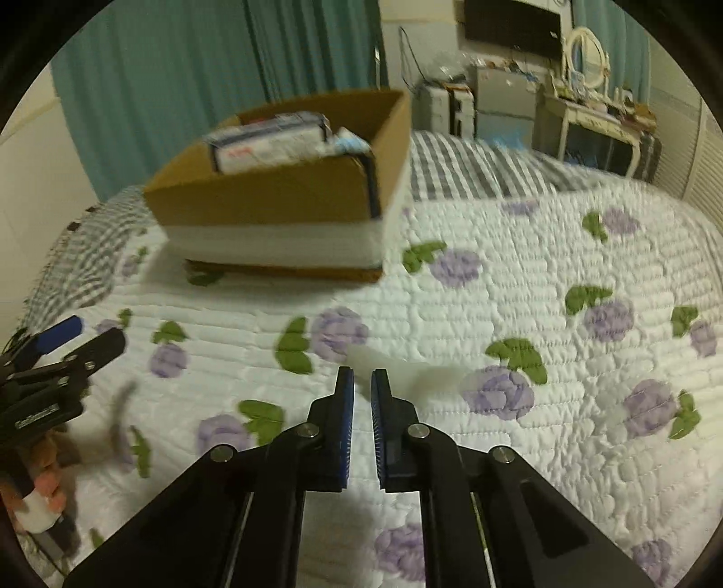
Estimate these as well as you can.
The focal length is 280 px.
Any idea how far pixel 337,525 is from the box at 271,140? A rough figure will do. Tell me briefly.
Answer: The distance from pixel 337,525 to the box at 271,140 is 29 cm.
Can you tell how far pixel 531,385 is from the camera? A rough figure will do. Tell me briefly.
Answer: The camera is separated from pixel 531,385 by 15 cm.
Find the depth of pixel 233,266. A rough figure will do. Tell me briefly.
Answer: Along the camera's viewing axis, pixel 233,266 is 23 cm out.
